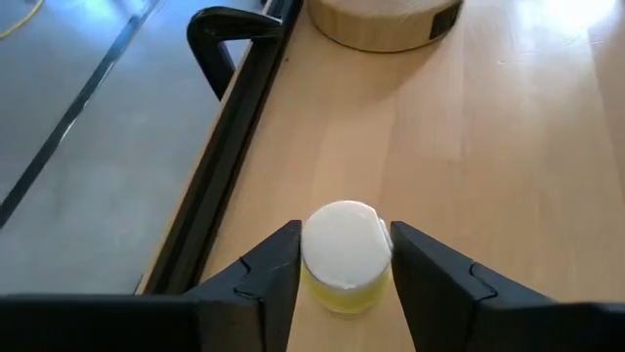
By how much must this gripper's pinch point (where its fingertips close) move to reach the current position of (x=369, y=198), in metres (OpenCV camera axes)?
(0.024, -0.007, 0.092)

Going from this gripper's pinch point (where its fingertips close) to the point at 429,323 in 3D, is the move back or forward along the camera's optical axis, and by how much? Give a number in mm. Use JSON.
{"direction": "back", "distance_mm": 33}

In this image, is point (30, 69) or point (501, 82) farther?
point (30, 69)

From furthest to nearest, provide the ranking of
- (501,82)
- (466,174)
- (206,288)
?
(501,82) > (466,174) > (206,288)

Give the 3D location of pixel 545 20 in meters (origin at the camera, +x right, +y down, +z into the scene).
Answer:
(0.190, -0.131, 0.258)

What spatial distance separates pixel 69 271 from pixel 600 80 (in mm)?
1417

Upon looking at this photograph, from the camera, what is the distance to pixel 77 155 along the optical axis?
4.304 feet

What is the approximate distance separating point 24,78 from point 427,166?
6.885 ft

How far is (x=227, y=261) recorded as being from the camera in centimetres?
19.0

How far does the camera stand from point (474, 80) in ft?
0.776

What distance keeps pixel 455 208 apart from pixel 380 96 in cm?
9.9

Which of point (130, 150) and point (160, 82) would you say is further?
point (160, 82)

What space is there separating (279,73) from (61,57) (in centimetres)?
194.9

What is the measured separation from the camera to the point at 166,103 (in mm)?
1409

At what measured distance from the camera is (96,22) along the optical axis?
173.4cm

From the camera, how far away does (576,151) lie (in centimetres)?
20.3

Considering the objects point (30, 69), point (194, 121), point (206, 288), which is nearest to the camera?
point (206, 288)

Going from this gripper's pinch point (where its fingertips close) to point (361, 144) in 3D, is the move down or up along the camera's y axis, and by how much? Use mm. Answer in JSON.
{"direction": "up", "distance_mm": 43}

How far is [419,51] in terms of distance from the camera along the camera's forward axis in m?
0.255

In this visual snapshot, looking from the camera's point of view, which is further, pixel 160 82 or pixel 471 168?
pixel 160 82

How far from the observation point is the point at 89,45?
1.644 m

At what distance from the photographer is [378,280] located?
87mm

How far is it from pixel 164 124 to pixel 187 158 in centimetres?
22.3

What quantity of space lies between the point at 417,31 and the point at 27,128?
71.03 inches

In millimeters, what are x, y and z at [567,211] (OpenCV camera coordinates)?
(150, 19, 186)

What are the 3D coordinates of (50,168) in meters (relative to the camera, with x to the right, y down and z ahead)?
(-1.098, -0.044, 1.294)

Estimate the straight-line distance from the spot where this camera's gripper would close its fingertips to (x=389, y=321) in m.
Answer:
0.087
